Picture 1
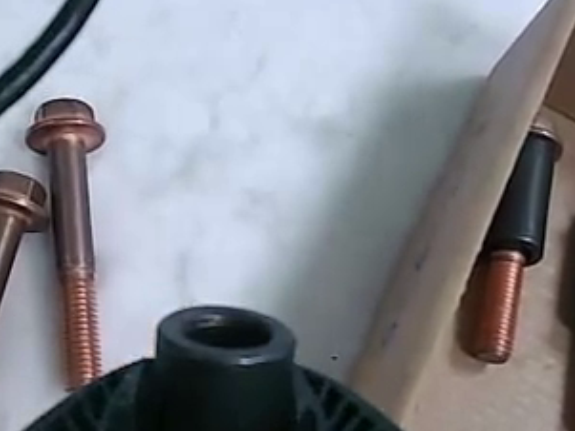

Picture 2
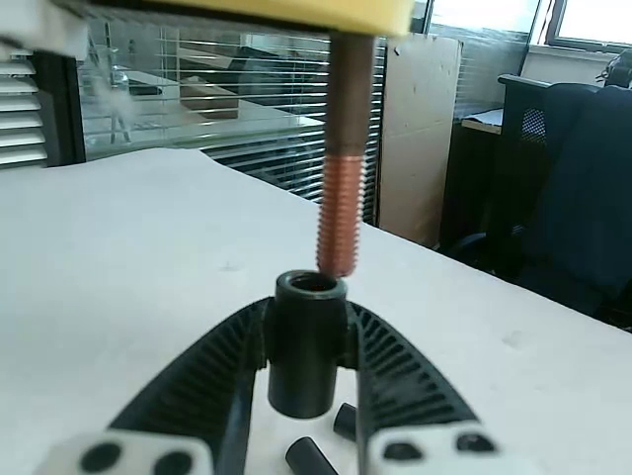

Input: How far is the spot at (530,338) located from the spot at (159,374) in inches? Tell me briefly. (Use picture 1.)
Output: Roughly 6 inches.
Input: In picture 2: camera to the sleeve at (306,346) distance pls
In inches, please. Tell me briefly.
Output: Around 5 inches.
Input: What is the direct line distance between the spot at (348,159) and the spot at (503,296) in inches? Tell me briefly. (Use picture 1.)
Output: ~2 inches
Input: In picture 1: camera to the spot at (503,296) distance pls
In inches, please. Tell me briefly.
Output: Looks like 9 inches.
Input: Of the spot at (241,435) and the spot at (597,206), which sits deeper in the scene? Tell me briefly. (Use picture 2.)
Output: The spot at (597,206), I'd say.
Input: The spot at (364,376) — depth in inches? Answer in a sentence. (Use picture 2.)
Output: The depth is 4 inches.
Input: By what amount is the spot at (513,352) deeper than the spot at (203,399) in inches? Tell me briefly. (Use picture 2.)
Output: Around 12 inches, I think.
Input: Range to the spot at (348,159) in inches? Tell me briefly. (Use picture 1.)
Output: Depth: 10 inches.
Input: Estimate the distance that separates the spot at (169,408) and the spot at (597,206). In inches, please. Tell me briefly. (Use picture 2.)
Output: Estimated: 25 inches.
